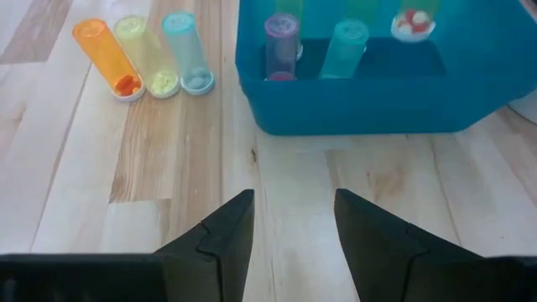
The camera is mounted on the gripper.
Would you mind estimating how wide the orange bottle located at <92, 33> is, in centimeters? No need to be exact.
2 centimeters
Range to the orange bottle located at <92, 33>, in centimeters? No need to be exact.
18 centimeters
